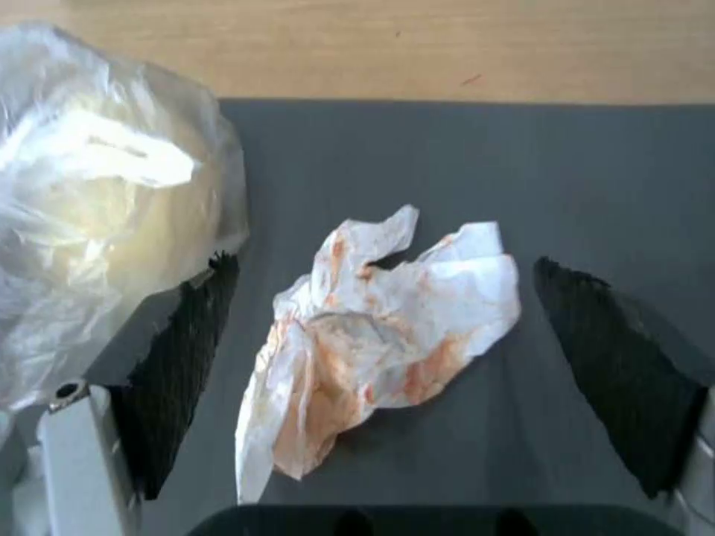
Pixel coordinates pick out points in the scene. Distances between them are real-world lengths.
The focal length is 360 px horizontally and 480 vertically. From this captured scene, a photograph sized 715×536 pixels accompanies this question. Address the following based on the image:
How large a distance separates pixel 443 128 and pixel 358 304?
104mm

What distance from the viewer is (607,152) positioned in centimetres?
17.6

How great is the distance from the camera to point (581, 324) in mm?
100

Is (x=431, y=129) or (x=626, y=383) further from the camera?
(x=431, y=129)

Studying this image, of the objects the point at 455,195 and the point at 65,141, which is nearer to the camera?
the point at 65,141

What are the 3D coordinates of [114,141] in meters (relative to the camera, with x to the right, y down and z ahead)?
(-0.083, -0.032, 0.122)

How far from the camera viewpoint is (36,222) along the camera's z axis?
0.387ft

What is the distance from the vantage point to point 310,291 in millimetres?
139

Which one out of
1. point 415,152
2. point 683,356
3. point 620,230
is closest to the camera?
point 683,356

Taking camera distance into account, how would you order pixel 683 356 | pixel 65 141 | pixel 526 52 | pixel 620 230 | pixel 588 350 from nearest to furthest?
1. pixel 683 356
2. pixel 588 350
3. pixel 65 141
4. pixel 620 230
5. pixel 526 52

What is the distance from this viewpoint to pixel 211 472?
123 mm

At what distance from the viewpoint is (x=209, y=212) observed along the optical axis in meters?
0.15

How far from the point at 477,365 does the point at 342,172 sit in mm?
97

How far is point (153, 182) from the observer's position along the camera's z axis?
0.410 feet

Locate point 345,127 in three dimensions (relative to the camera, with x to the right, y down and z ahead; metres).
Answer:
(-0.007, -0.058, 0.199)

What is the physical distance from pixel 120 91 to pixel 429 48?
178 mm

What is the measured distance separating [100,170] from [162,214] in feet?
0.07

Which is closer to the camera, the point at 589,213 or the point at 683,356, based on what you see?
the point at 683,356

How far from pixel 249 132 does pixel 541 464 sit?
0.589 ft

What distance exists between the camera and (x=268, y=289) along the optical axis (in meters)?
0.15

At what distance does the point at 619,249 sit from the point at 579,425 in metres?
0.07

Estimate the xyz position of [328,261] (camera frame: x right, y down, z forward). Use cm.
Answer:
(-1.1, -0.2, 14.2)

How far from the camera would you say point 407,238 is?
156 millimetres
